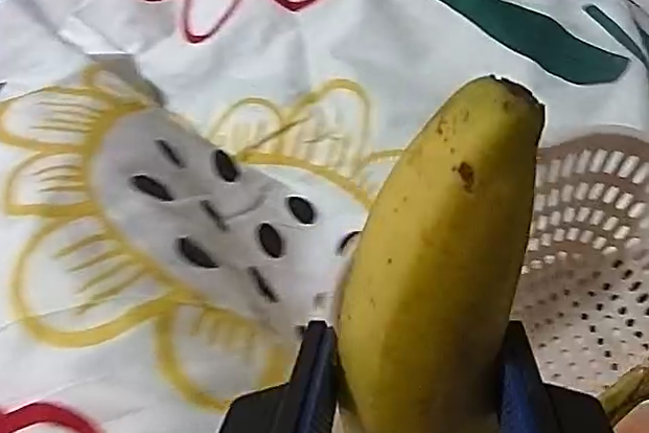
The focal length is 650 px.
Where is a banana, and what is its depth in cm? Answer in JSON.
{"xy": [443, 243], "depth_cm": 9.5}
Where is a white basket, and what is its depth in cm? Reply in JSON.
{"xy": [640, 267], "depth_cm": 27.9}
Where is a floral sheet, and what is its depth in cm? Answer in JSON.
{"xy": [1, 224], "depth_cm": 21.0}
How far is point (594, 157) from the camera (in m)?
0.262
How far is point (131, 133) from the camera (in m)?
0.274
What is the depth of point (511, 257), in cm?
9.9
